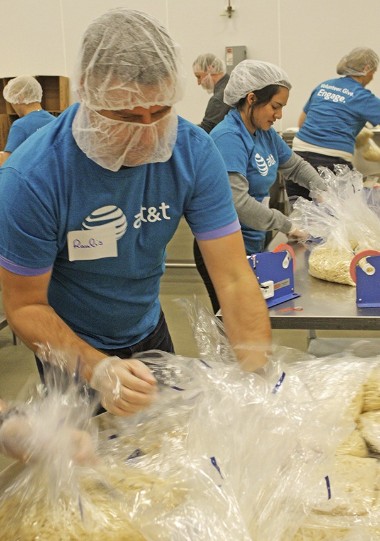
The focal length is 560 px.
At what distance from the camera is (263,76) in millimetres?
2326

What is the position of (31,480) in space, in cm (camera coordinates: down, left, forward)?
(28, 21, 74)

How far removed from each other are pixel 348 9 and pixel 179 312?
4000 mm

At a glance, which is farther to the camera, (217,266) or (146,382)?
(217,266)

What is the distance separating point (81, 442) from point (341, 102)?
10.9 ft

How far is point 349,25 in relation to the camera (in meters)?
5.91

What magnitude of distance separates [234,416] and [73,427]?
0.23m

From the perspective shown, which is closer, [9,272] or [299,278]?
[9,272]

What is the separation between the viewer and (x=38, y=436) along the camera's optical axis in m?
0.73

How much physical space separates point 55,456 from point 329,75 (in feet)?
20.0

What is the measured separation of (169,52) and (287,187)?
9.47 feet

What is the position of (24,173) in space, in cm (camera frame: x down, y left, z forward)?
(-19, 32, 107)

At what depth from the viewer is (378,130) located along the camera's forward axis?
523 cm

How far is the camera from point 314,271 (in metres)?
2.08

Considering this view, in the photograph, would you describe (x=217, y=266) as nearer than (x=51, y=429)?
No

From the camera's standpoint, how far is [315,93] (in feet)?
12.4

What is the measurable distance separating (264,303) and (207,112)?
9.89 ft

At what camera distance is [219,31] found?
633 cm

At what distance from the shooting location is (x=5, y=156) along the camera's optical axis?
4.52 m

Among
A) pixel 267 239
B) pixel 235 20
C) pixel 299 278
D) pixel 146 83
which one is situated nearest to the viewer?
pixel 146 83

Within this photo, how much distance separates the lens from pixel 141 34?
3.40ft

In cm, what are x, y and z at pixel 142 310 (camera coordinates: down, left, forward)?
(10, 12, 139)

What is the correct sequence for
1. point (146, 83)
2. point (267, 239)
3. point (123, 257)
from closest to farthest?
point (146, 83) → point (123, 257) → point (267, 239)
